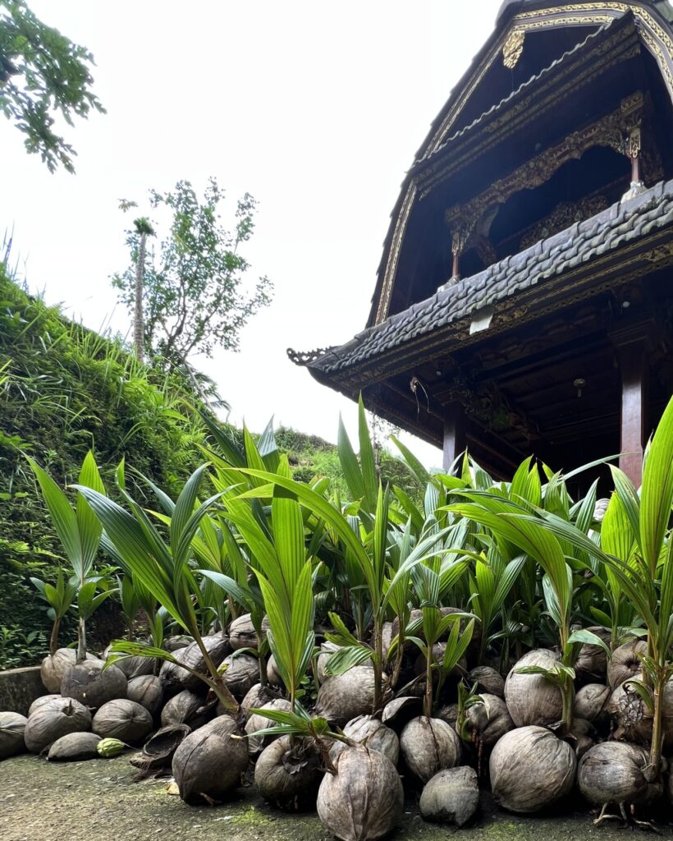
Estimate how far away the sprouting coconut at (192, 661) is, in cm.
143.4
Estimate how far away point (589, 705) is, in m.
0.993
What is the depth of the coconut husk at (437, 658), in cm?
116.0
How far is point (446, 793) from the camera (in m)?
0.884
